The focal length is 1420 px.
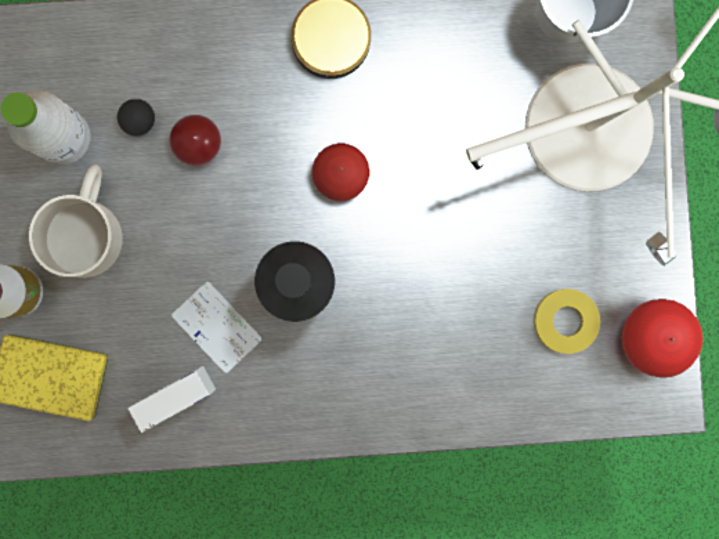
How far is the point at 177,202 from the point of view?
4.990 feet

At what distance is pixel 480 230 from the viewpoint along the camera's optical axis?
1.530m

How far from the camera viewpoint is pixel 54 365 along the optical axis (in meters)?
1.483

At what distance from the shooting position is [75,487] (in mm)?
2321

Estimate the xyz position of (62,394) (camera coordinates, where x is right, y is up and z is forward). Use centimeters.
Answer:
(-30.9, -13.0, 148.3)

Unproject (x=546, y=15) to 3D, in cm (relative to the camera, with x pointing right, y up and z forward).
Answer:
(17.8, 24.1, 134.8)

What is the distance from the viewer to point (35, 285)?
4.841 ft

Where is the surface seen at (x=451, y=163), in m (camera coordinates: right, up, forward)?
(0.099, 0.114, 1.531)

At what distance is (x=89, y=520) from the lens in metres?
2.321

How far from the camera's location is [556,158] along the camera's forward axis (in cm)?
152.0

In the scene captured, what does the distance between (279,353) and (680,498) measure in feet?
3.516

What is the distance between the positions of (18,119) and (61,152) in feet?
0.473

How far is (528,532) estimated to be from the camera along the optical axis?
234.2cm

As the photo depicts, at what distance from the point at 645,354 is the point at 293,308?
391mm

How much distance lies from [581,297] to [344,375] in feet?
0.869

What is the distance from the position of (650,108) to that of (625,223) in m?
0.126

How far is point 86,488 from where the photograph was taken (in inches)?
91.39

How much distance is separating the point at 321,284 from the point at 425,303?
244 mm
